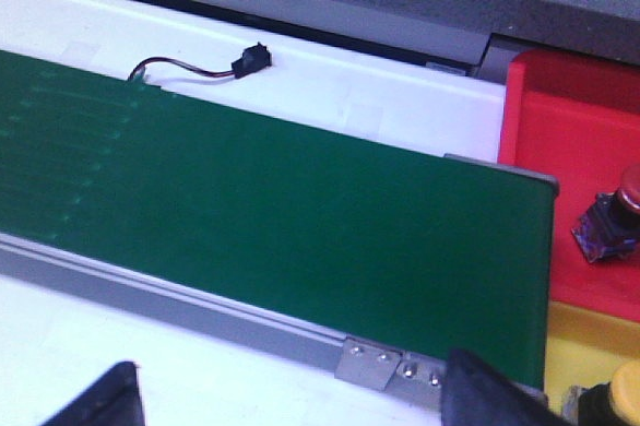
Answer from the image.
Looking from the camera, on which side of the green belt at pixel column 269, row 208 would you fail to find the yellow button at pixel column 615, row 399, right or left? left
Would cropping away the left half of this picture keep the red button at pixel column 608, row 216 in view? yes
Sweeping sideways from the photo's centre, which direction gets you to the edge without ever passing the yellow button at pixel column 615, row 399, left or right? left
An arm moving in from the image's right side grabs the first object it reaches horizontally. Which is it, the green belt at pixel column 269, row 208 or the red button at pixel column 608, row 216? the red button
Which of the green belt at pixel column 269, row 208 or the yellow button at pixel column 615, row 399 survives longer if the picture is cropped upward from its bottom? the green belt
